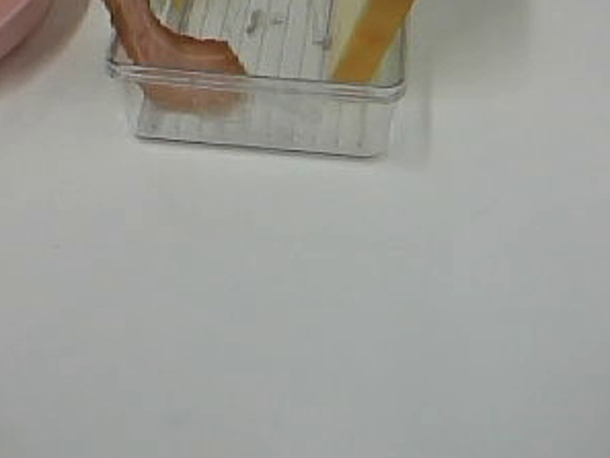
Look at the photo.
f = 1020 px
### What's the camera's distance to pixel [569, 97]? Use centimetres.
49.7 cm or so.

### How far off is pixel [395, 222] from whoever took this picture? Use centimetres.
44.7 cm.

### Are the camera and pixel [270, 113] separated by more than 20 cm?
yep

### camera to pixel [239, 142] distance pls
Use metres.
Maybe 0.471 m.

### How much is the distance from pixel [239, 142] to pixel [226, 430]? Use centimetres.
That's roughly 14.5 cm.

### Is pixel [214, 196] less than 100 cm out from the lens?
yep

